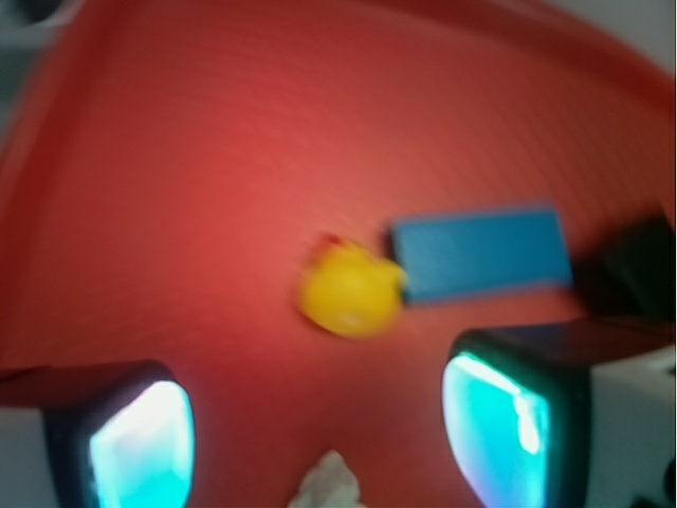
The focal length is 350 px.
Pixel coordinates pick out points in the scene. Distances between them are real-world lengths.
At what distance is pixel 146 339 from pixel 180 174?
0.209ft

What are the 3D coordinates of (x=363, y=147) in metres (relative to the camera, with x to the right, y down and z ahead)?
(0.017, -0.045, 0.141)

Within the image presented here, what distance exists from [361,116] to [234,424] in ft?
0.423

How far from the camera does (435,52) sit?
5.86 inches

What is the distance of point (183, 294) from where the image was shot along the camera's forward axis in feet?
0.422

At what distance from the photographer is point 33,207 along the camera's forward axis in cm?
12.7

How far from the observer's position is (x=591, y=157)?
14.7 centimetres

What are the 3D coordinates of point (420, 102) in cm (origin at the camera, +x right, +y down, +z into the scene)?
(4.2, -6.6, 14.5)

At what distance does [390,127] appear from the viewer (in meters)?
0.143

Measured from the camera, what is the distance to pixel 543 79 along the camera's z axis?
0.151 meters

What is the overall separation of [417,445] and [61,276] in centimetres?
14.7

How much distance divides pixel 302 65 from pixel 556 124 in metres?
0.115

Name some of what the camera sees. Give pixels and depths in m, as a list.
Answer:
- yellow duck (351, 296): 0.121 m
- blue block (482, 252): 0.126 m

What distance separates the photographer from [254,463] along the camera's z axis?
0.122 meters

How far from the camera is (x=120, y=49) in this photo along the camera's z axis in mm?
141
